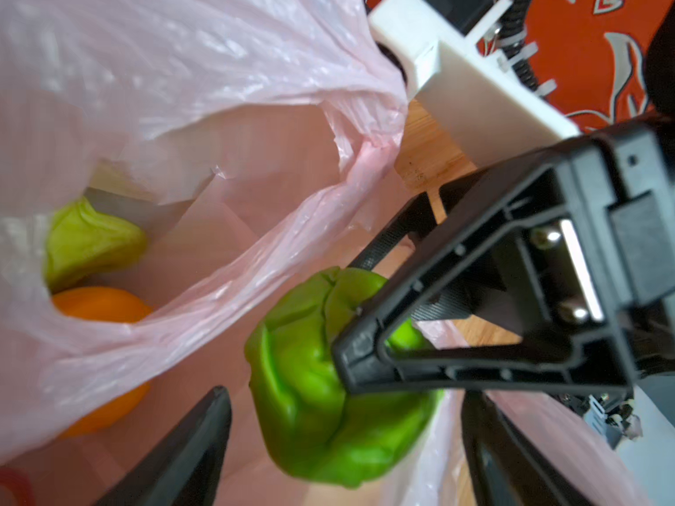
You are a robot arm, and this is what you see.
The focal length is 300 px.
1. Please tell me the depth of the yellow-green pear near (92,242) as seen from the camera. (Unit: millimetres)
187 millimetres.
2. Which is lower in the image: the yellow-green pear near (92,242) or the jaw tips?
The jaw tips.
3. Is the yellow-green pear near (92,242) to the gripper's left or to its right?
Left.
